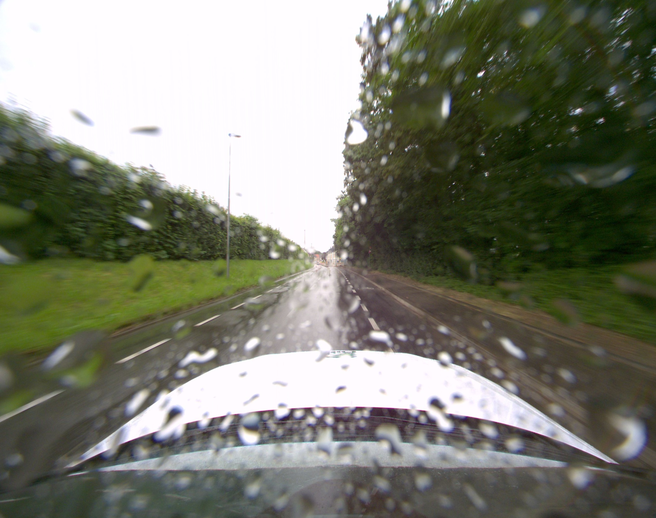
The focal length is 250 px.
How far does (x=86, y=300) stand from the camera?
5.93 metres

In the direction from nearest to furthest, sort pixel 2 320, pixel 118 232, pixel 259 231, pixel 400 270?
1. pixel 2 320
2. pixel 118 232
3. pixel 400 270
4. pixel 259 231

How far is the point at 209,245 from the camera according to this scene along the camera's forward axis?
51.5ft

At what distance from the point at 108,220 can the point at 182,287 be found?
3.38 m

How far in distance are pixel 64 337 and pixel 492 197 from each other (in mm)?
10178

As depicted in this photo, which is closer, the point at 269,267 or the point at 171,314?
the point at 171,314

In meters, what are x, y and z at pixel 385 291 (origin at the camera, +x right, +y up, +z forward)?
(2.39, -1.53, 11.21)

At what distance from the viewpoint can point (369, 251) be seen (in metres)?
29.1

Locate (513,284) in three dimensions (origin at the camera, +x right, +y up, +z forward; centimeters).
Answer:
(506, -74, 685)

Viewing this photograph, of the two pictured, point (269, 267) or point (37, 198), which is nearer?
point (37, 198)

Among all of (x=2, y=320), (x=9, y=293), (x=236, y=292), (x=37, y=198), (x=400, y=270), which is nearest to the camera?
(x=2, y=320)

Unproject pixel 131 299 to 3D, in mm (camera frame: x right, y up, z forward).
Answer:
(-5591, -1154, 6816)

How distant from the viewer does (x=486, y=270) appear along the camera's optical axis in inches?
321

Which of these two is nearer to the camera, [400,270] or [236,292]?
[236,292]

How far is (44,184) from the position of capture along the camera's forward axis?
22.0ft

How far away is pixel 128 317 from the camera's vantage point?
5652 millimetres

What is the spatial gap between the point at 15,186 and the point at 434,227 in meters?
12.7

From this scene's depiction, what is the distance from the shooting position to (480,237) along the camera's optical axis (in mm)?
7818

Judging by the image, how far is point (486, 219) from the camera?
6.95 meters

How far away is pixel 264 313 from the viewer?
6.99 meters

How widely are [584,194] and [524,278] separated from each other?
6.83 ft

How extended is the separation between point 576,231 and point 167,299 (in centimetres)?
1059

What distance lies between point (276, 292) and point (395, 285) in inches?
234
